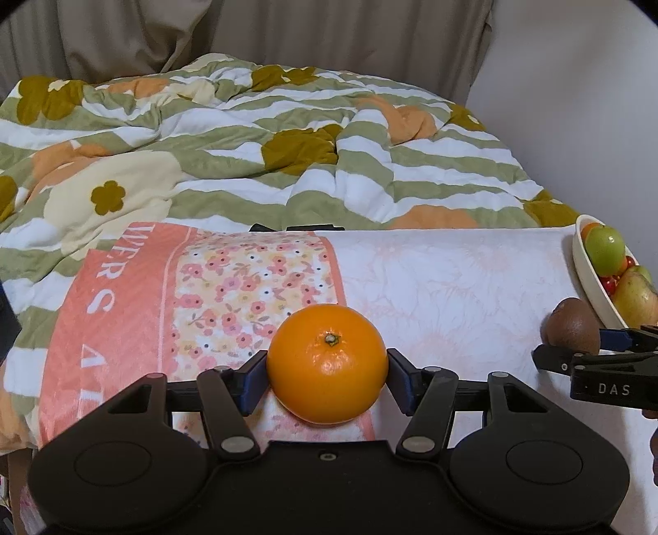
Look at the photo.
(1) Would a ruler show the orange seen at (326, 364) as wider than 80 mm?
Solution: No.
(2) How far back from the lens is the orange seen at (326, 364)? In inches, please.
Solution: 4.8 in.
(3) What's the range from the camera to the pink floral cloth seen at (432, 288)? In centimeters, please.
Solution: 21.7 cm.
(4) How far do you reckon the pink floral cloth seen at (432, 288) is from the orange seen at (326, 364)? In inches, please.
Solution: 5.0 in.
